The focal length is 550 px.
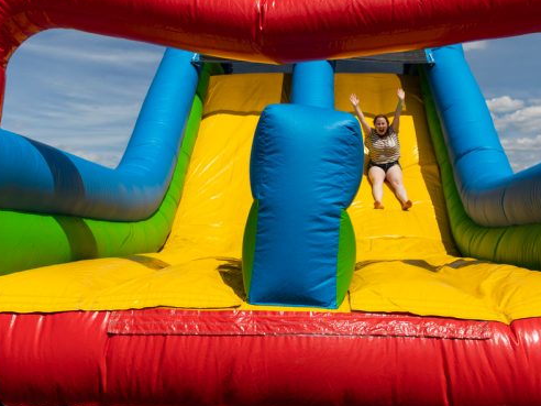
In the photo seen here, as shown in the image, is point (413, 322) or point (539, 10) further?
point (539, 10)

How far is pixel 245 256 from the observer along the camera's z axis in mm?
2012

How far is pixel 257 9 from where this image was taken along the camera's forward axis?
2242mm

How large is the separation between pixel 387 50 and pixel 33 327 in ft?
5.65

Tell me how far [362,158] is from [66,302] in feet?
3.72

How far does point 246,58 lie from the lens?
2.45 meters

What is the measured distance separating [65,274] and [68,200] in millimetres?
668

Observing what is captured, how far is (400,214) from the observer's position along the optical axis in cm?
411

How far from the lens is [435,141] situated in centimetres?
461

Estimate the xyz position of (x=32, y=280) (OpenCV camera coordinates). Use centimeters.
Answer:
(-84, 27, 204)

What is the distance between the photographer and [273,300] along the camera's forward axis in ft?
6.15

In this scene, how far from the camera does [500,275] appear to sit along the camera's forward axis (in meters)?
2.24

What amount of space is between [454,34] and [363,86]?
3195 millimetres

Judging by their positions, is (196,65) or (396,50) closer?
(396,50)

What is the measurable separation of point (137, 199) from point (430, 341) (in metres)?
2.32

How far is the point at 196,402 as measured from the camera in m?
1.76

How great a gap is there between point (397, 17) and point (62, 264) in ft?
5.82

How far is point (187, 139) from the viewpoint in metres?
4.79

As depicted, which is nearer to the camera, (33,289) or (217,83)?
(33,289)

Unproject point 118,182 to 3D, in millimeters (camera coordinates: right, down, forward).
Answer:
(-890, -126, 3313)

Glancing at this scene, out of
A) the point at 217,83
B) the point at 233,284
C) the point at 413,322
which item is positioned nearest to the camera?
the point at 413,322

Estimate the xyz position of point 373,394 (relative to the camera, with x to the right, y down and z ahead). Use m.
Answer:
(0.31, 0.58, 1.69)

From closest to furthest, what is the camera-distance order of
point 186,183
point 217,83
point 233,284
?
1. point 233,284
2. point 186,183
3. point 217,83
